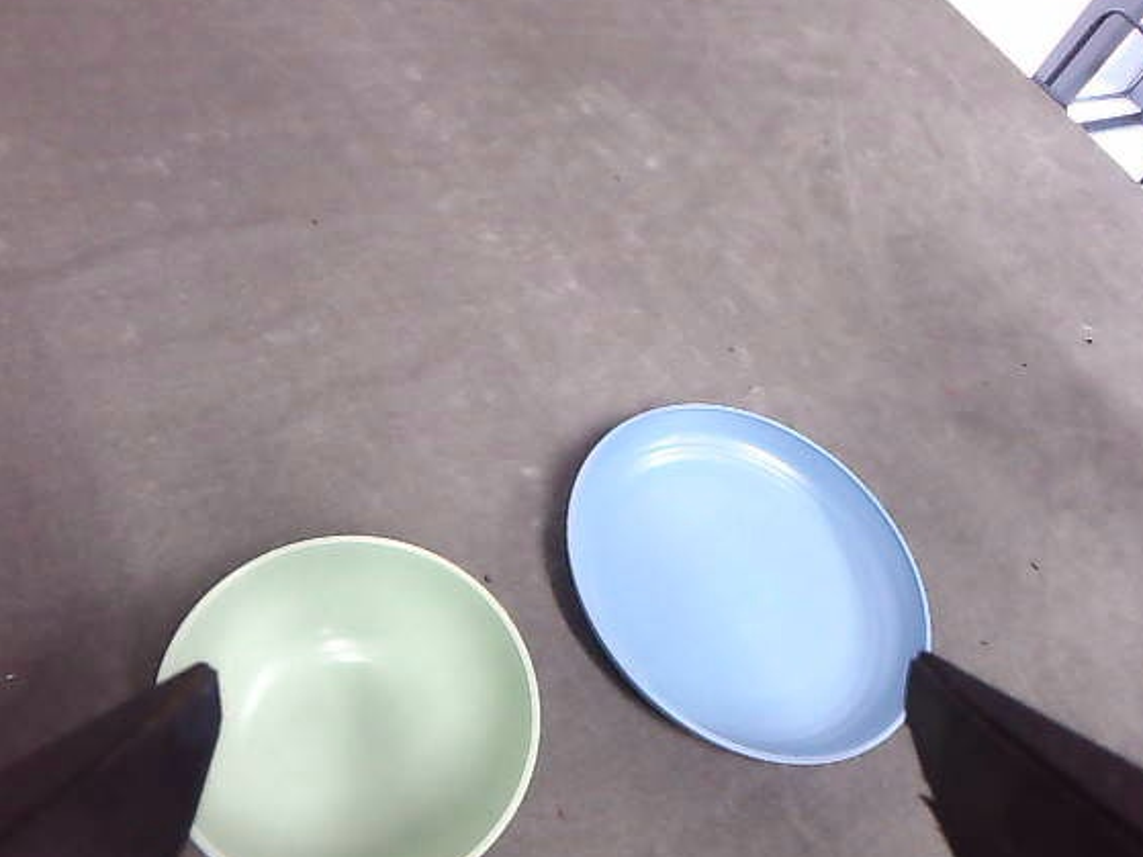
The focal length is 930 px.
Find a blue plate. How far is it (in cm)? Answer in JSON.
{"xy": [749, 581], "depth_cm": 48.4}
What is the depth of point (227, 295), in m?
0.488
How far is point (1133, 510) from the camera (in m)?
0.626
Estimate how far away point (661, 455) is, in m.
0.511
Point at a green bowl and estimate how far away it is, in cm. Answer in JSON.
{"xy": [377, 747], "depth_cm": 37.8}
